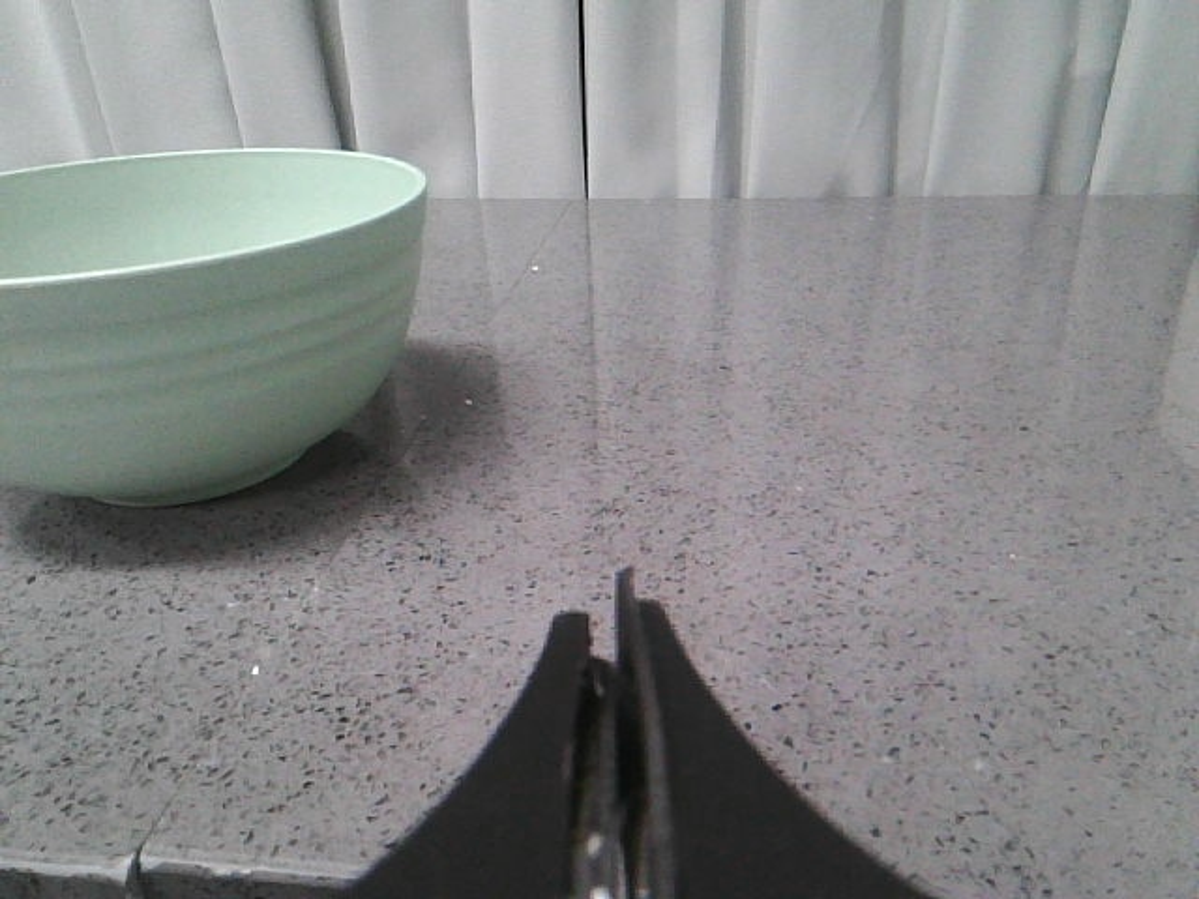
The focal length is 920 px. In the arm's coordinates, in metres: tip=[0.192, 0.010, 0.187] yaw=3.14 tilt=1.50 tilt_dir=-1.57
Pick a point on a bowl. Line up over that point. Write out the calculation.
Bowl: pixel (207, 308)
Spot straight below the gripper: below the picture
Gap right in the picture ≈ -0.106 m
Gap up in the picture ≈ 0.147 m
Picture right, in the arm's axes = (cos(yaw), sin(yaw)) = (cos(3.14), sin(3.14)) = (-1.000, 0.002)
Picture up, in the arm's axes = (-sin(yaw), cos(yaw)) = (-0.002, -1.000)
Move = gap right * picture right + gap up * picture up = -0.106 * (-1.000, 0.002) + 0.147 * (-0.002, -1.000) = (0.106, -0.147) m
New position = tip + move = (0.192, 0.010) + (0.106, -0.147) = (0.298, -0.137) m
Distance to move = sqrt(0.106^2 + (-0.147)^2) = 0.181 m
Lined up already (within 0.02 m)? 0.181 >= 0.02, so no
